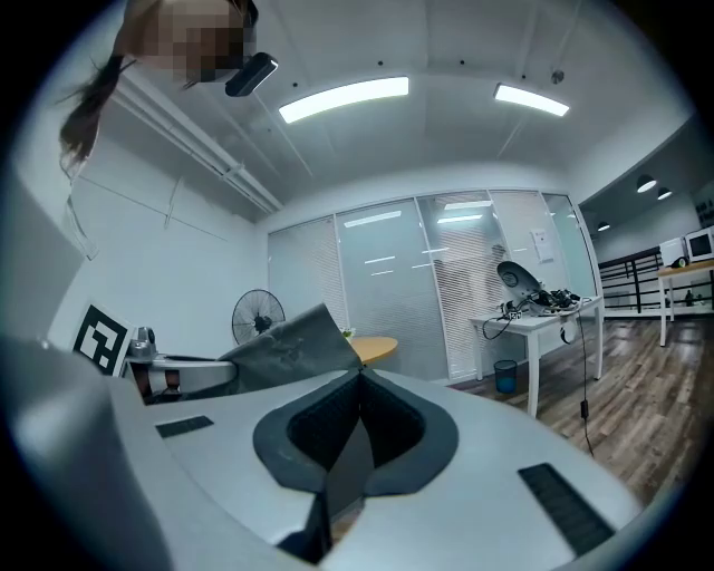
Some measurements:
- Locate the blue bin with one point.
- (505,375)
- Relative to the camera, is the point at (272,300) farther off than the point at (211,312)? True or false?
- True
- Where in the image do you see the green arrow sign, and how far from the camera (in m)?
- Green arrow sign not found
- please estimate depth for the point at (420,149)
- About 2.11 metres
